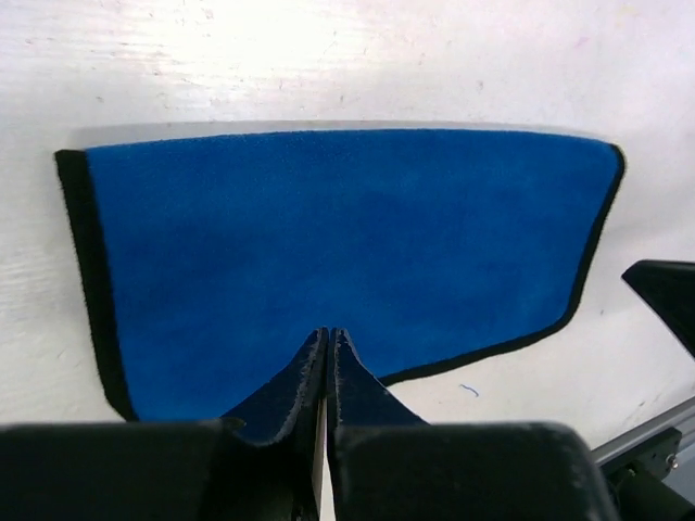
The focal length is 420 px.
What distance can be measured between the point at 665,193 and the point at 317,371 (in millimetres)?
347

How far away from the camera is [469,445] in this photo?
0.107ft

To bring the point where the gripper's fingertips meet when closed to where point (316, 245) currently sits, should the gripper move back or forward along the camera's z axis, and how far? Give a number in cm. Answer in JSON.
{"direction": "forward", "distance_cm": 5.8}

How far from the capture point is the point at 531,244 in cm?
27.1

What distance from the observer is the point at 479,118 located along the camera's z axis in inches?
8.90

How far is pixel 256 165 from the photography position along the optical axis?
0.182 metres

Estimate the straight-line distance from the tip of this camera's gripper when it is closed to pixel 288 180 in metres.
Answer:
0.078

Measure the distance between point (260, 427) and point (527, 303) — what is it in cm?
25.7

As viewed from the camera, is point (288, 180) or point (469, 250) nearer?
point (288, 180)

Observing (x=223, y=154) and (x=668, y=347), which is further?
(x=668, y=347)

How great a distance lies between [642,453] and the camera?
44.5cm

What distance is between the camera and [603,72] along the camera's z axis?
0.838 ft

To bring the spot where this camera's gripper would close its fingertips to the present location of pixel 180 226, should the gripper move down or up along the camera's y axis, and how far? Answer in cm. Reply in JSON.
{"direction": "up", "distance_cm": 4.0}

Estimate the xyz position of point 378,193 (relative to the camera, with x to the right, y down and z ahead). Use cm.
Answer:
(1.2, -3.5, 21.2)

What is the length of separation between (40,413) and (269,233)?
0.123 meters

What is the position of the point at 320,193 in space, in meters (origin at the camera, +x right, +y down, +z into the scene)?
(-0.016, -0.033, 0.199)

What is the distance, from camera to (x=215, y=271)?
18.9 centimetres

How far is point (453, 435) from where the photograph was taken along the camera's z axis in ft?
0.109

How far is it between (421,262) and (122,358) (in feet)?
0.508

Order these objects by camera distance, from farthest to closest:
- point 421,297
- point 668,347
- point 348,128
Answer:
point 668,347
point 421,297
point 348,128

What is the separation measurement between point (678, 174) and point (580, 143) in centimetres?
12.7

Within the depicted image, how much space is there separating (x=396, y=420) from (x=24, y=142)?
0.158m

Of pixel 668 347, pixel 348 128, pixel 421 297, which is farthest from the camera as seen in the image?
pixel 668 347

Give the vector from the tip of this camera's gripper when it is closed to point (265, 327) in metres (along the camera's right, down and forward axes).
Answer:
(-0.036, 0.007, 0.060)

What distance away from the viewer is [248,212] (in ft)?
0.613

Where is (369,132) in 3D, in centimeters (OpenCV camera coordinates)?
(0.7, -6.2, 19.9)

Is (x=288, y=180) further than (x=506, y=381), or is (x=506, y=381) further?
(x=506, y=381)
